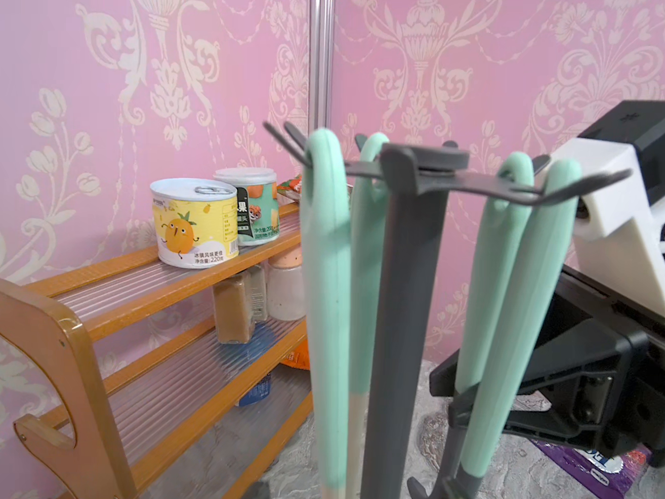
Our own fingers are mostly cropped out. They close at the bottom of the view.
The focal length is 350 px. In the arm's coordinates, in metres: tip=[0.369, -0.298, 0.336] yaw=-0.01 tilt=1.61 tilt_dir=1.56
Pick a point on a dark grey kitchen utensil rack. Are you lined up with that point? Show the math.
Dark grey kitchen utensil rack: pixel (400, 328)
Going straight down, the gripper lands: below the image
Offset right in the image ≈ 0.014 m
Offset up in the image ≈ 0.036 m
Image right, in the arm's axes = (cos(yaw), sin(yaw)) = (cos(-0.01), sin(-0.01)) = (1.000, -0.010)
Image up, in the arm's axes = (-sin(yaw), cos(yaw)) = (0.010, 1.000)
Move = offset right × image right + offset up × image up = 0.014 × (1.000, -0.010) + 0.036 × (0.010, 1.000) = (0.014, 0.036) m
Target = tip + move = (0.369, -0.298) + (0.014, 0.036) = (0.383, -0.262) m
Length of the move = √(0.014² + 0.036²) = 0.039 m
Lined up (within 0.02 m)? 0.039 ≥ 0.02, so no
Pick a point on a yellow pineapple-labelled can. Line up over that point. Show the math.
Yellow pineapple-labelled can: pixel (192, 225)
Going straight down, the gripper lands: below the image
Offset right in the image ≈ -0.144 m
Offset up in the image ≈ 0.240 m
Image right, in the arm's axes = (cos(yaw), sin(yaw)) = (cos(-0.01), sin(-0.01)) = (1.000, -0.010)
Image up, in the arm's axes = (-sin(yaw), cos(yaw)) = (0.010, 1.000)
Move = offset right × image right + offset up × image up = -0.144 × (1.000, -0.010) + 0.240 × (0.010, 1.000) = (-0.142, 0.241) m
Target = tip + move = (0.369, -0.298) + (-0.142, 0.241) = (0.227, -0.057) m
Length of the move = √((-0.142)² + 0.241²) = 0.280 m
Lined up before moving (within 0.02 m)? 0.280 ≥ 0.02, so no
